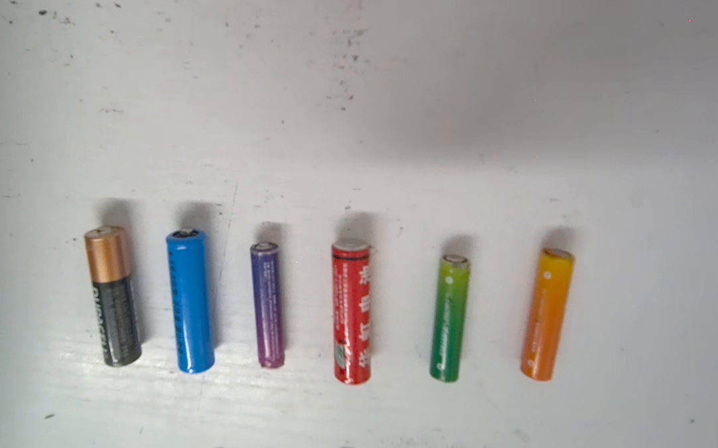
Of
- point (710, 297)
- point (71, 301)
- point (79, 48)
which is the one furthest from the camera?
point (710, 297)

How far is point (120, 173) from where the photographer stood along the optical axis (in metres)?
0.147

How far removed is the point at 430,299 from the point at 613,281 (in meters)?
0.062

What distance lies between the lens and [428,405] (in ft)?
0.600

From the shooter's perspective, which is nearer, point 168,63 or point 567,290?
point 168,63

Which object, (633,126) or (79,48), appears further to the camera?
(633,126)

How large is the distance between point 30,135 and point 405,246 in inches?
5.51

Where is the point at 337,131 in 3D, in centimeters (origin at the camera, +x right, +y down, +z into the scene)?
(-0.8, -2.9, 15.3)

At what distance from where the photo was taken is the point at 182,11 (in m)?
0.138

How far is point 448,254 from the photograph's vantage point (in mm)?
168

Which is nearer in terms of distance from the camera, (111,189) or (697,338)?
(111,189)

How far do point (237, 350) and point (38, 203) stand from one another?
92 mm

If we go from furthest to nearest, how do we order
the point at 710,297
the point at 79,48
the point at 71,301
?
the point at 710,297, the point at 71,301, the point at 79,48

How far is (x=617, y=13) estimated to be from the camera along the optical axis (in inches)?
6.09

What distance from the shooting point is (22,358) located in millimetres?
161

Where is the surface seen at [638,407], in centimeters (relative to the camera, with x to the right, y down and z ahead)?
(10.1, 6.4, 19.1)

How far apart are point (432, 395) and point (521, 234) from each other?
66 mm

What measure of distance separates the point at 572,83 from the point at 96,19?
0.156m

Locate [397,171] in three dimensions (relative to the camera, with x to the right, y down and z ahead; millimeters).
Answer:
(11, -17, 159)

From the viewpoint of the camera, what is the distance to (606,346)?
0.601 ft

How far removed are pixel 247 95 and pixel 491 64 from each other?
0.259 ft

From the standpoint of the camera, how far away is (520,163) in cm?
16.3

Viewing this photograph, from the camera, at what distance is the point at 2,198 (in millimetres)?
144
